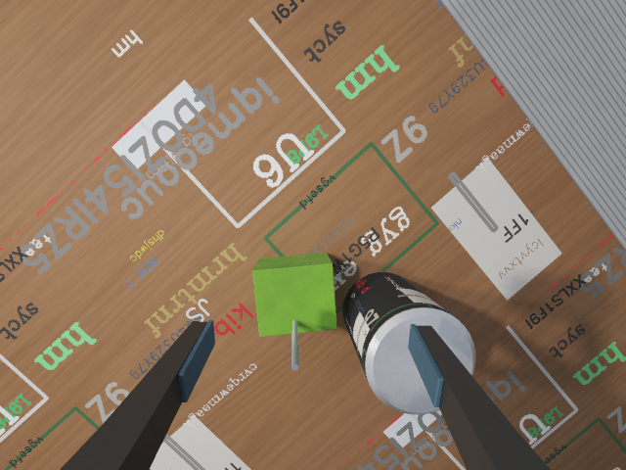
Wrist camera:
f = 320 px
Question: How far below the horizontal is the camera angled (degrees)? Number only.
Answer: 83

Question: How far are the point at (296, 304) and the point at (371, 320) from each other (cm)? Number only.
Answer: 6.3

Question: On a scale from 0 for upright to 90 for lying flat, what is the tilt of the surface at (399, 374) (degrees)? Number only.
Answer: 90

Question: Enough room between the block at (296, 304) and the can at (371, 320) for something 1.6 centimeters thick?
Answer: No.

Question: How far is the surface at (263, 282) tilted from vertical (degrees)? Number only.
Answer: 90

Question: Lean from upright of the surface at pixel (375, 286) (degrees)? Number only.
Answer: 0

